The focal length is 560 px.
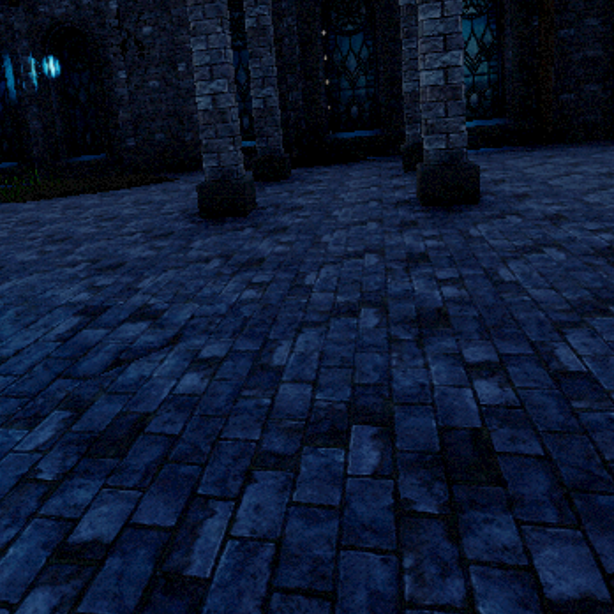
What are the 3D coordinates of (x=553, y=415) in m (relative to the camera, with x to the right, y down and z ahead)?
(1.03, 0.43, 2.72)

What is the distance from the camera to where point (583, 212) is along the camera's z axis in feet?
21.6

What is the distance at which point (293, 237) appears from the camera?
6393mm

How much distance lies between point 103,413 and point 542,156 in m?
11.4

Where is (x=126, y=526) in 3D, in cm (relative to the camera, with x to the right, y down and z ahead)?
(-66, 77, 210)

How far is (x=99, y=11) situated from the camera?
1427 centimetres

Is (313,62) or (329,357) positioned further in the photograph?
(313,62)

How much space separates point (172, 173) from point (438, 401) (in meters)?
14.0

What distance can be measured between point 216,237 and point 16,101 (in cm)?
1287

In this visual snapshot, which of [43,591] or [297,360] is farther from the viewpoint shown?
[297,360]

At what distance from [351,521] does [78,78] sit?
1680 cm

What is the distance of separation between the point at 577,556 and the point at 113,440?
70.9 inches

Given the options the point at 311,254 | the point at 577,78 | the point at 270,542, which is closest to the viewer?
the point at 270,542

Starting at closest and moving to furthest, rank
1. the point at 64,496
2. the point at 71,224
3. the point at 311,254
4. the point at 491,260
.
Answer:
the point at 64,496 < the point at 491,260 < the point at 311,254 < the point at 71,224

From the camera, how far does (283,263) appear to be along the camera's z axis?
17.5 ft

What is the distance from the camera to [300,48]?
14126mm

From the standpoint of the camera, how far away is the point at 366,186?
9.86 meters

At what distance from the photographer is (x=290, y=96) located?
572 inches

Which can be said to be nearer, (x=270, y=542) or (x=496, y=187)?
(x=270, y=542)

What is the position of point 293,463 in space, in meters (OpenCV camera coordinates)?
(-0.07, 0.61, 2.44)

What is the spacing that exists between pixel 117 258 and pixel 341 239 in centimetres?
246

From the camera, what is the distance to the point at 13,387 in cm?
318

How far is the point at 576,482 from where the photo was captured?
2304 millimetres
